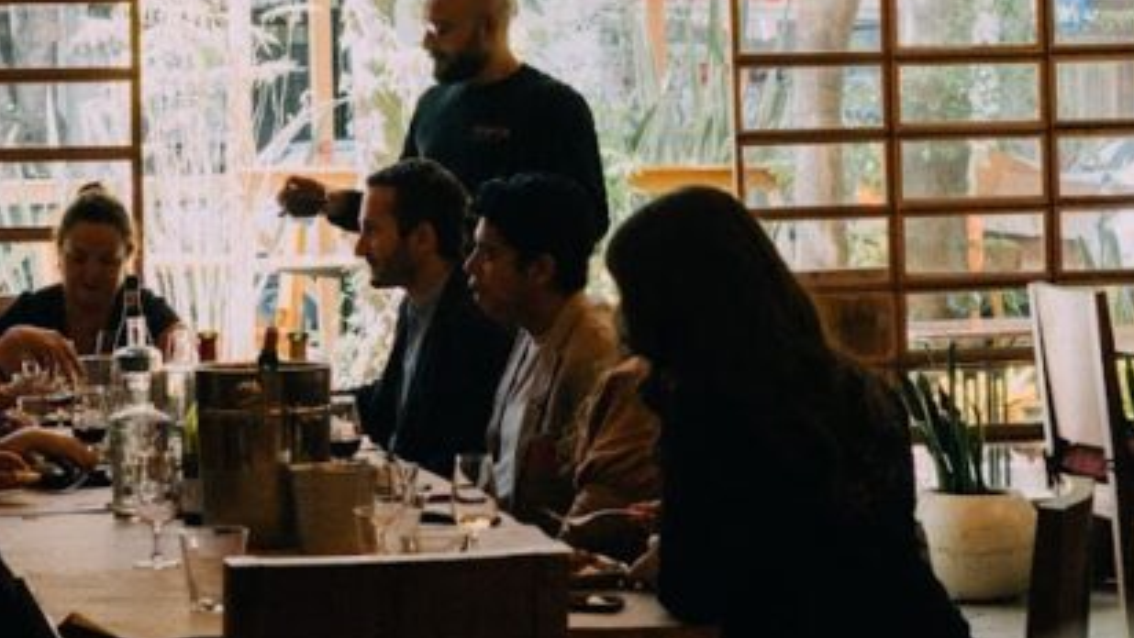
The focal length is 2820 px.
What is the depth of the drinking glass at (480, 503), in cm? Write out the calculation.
Opposite edges: (460, 457), (480, 549)
Real size ≈ 13.5 cm
Size in the image = √((480 − 460)² + (549 − 457)²) = 94 px
Distance = focal length × real size / size in the image = 2820 × 13.5 / 94 = 405.0 cm
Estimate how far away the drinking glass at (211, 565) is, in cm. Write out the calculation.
Opposite edges: (211, 527), (211, 614)
Real size ≈ 11.2 cm
Size in the image = 614 − 527 = 87 px
Distance = focal length × real size / size in the image = 2820 × 11.2 / 87 = 363.0 cm
